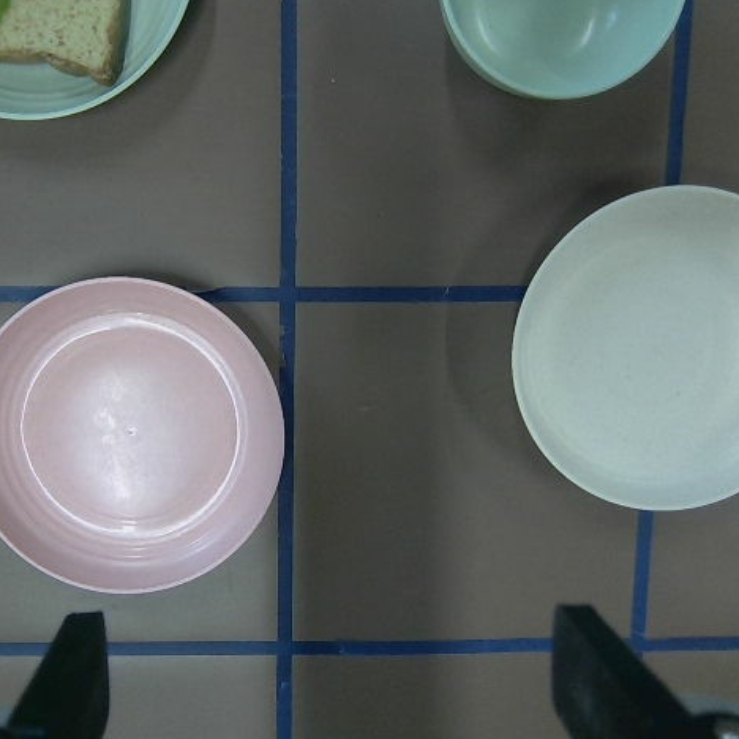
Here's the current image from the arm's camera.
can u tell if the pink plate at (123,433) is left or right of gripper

left

